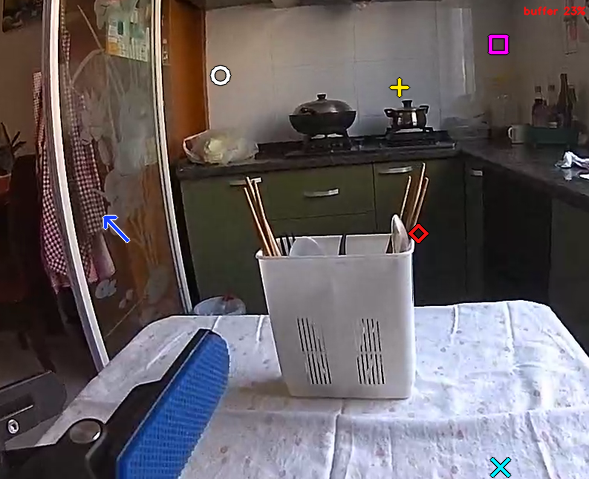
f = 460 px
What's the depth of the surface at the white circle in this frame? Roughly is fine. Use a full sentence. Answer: The estimated depth of the surface at the white circle from the camera is 2.4 metres.
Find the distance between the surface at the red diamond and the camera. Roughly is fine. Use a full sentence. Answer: The surface at the red diamond is at a depth of 2.0 metres.
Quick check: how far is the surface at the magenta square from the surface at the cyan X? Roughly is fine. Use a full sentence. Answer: Measured in 3D, the distance from the surface at the magenta square to the surface at the cyan X is 2.5 metres.
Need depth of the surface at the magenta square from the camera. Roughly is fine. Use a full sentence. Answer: The estimated depth of the surface at the magenta square from the camera is 2.2 metres.
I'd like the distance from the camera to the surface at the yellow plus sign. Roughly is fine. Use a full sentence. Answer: The camera is separated from the surface at the yellow plus sign by 2.4 metres.
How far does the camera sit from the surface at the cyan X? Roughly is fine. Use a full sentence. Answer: The estimated depth of the surface at the cyan X from the camera is 0.3 metres.
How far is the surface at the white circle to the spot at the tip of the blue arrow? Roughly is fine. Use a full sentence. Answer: The vector from the surface at the white circle to the spot at the tip of the blue arrow has a length of 1.3 metres.
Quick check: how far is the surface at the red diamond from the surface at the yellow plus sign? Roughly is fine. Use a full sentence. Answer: The surface at the yellow plus sign lies at a distance from the surface at the red diamond of about 0.9 metres.
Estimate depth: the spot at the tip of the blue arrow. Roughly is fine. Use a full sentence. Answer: From the lens, the spot at the tip of the blue arrow is about 1.5 metres away.
